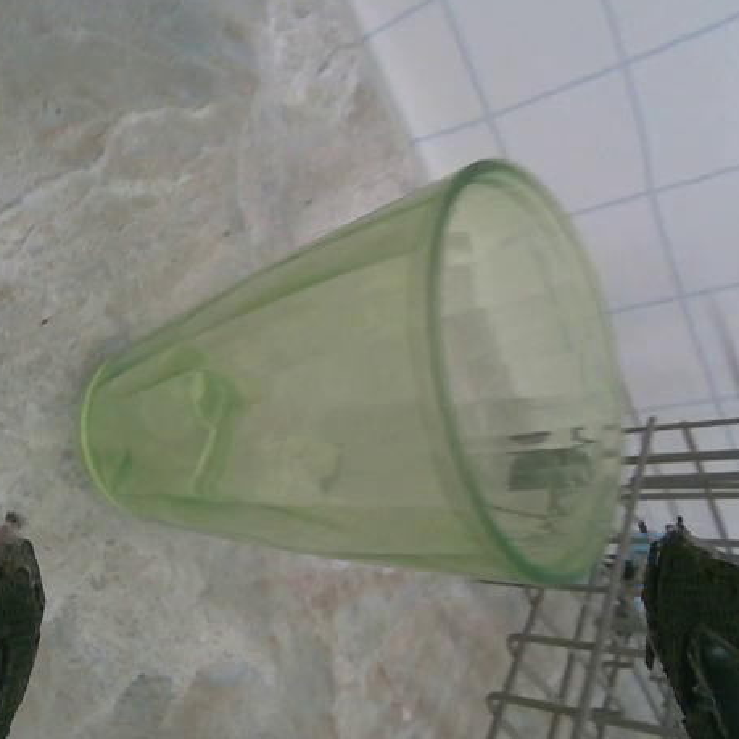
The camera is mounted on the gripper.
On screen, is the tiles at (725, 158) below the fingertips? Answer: no
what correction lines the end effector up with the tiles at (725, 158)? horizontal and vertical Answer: right 202 millimetres, up 14 millimetres
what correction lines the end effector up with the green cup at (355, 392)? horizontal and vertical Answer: right 2 millimetres, up 20 millimetres
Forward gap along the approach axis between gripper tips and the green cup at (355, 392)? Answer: 20 millimetres
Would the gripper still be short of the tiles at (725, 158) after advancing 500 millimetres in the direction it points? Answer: no
